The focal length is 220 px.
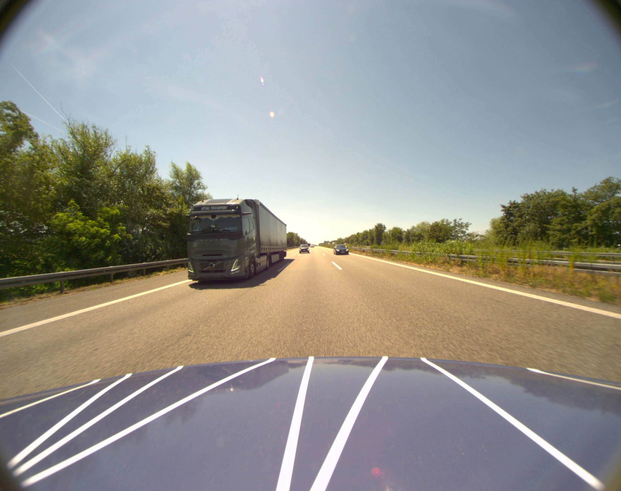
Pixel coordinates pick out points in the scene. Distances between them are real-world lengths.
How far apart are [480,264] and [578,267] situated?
3.26m

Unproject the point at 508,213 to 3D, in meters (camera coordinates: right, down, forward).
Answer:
(30.96, -5.43, 34.31)

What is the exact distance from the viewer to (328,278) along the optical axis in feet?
34.8

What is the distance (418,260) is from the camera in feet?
49.6

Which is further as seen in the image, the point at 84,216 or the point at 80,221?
the point at 84,216

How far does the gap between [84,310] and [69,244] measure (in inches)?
278

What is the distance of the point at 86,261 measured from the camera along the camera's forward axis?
435 inches

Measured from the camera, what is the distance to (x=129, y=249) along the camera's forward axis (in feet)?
48.6

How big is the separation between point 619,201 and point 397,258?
25292 mm

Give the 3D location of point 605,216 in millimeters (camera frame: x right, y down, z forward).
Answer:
(31355, -3321, 23292)

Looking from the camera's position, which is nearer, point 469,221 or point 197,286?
point 197,286

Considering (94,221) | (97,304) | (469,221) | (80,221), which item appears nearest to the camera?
(97,304)

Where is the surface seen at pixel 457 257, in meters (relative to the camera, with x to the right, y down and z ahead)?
(7.98, 0.52, 11.97)

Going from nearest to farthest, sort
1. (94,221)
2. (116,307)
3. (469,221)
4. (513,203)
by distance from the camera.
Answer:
1. (116,307)
2. (94,221)
3. (513,203)
4. (469,221)

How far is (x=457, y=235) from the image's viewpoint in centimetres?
4865

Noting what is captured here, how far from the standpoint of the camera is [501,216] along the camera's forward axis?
118 feet

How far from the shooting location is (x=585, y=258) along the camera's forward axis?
6379mm

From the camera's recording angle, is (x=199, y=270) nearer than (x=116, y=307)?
No

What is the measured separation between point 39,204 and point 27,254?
95.6 inches

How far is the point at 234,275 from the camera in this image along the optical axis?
8.97m

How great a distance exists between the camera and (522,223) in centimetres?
3156

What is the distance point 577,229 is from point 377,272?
29.3 meters

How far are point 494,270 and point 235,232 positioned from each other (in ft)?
36.2
